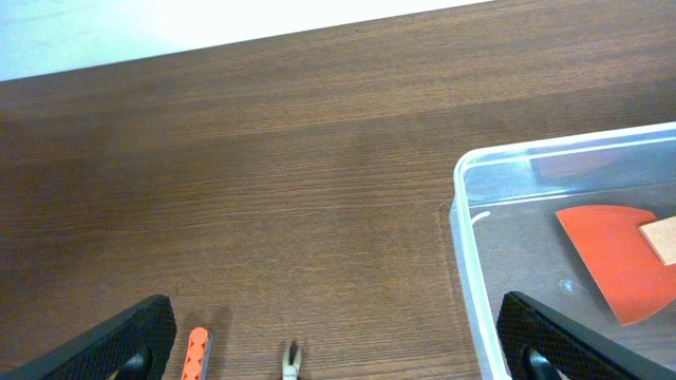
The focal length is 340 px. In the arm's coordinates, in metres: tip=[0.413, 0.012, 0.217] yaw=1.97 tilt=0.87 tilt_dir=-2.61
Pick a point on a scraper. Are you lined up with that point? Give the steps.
Scraper: at (612, 259)
Where the gripper would land, going straight down: (377, 330)
Error right in the picture ≈ 0.201 m
Error up in the picture ≈ 0.056 m
Picture right, in the arm's axes = (cos(yaw), sin(yaw)) = (cos(1.97), sin(1.97)) = (-0.389, 0.921)
Picture up, in the arm's axes = (-sin(yaw), cos(yaw)) = (-0.921, -0.389)
Move = error right × picture right + error up × picture up = 0.201 × (-0.389, 0.921) + 0.056 × (-0.921, -0.389) = (-0.130, 0.163) m
New position = tip + move = (0.413, 0.012) + (-0.130, 0.163) = (0.283, 0.175) m
Length of the move = √((-0.130)² + 0.163²) = 0.208 m
Lined up (within 0.02 m)? 0.208 ≥ 0.02, so no
